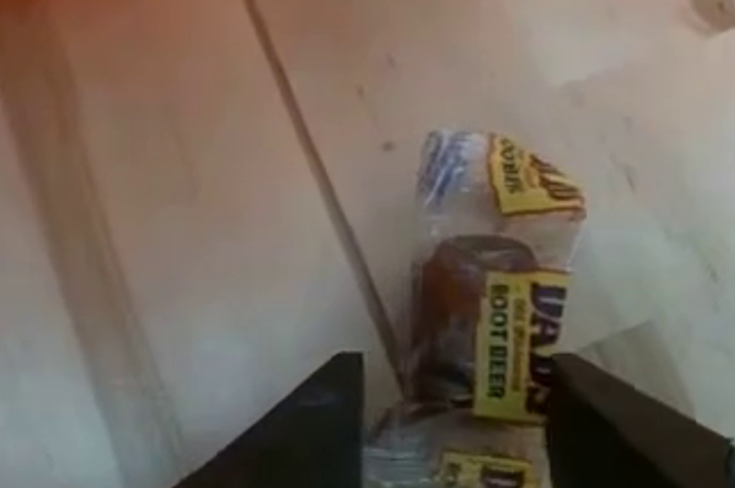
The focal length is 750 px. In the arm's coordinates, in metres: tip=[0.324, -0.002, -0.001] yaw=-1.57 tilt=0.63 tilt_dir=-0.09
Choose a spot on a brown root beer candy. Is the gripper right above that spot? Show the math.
Brown root beer candy: pixel (478, 327)
Where the gripper would land: (473, 396)
Offset right in the picture ≈ 0.000 m
Offset up in the picture ≈ 0.009 m
Picture right, in the arm's axes = (cos(yaw), sin(yaw)) = (cos(-1.57), sin(-1.57)) = (0.001, -1.000)
Picture up, in the arm's axes = (-sin(yaw), cos(yaw)) = (1.000, 0.001)
Move = offset right × picture right + offset up × picture up = 0.000 × (0.001, -1.000) + 0.009 × (1.000, 0.001) = (0.009, 0.000) m
New position = tip + move = (0.324, -0.002) + (0.009, 0.000) = (0.333, -0.002) m
Distance to move = √(0.009² + 0.000²) = 0.009 m
Lined up (within 0.02 m)? 0.009 < 0.02, so yes
